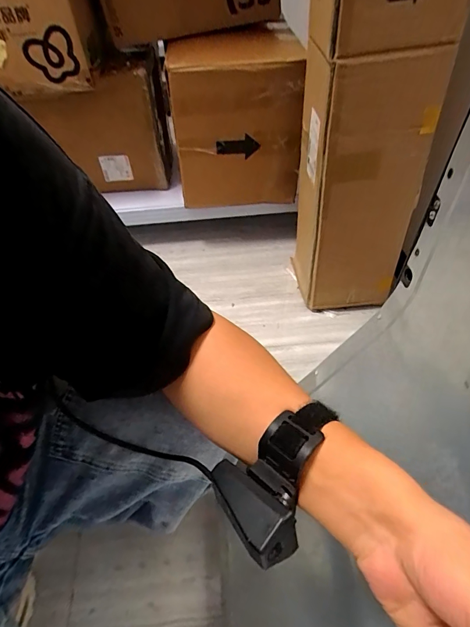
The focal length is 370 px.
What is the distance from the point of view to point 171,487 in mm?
395

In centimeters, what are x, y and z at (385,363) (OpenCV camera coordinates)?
(15.1, 5.0, 37.1)

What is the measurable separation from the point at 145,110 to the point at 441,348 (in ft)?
2.999

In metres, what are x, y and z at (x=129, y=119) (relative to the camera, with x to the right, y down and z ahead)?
(-0.259, -0.476, 0.906)

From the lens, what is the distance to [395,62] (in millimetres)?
569

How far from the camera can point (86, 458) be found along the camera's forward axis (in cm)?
37.7

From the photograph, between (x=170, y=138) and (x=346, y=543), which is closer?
(x=346, y=543)

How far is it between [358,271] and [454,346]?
0.631 m

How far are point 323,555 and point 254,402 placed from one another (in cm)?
45.3

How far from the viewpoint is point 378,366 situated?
1.254ft

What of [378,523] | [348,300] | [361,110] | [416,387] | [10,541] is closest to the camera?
[378,523]

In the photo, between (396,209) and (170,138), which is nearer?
(396,209)

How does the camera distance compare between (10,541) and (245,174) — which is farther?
(245,174)

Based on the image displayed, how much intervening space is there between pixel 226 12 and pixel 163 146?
379 mm

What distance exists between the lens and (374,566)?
0.671 feet

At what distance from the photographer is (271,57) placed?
78.0 cm

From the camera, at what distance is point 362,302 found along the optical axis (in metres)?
0.932

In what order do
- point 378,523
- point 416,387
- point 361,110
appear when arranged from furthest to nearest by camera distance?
point 361,110
point 416,387
point 378,523

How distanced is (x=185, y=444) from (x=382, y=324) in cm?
23.5

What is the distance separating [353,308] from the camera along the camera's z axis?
3.086ft

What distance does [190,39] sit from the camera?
816mm

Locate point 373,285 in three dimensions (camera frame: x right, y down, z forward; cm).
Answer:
(33.6, -6.9, 90.0)

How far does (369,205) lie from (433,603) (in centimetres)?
69.3
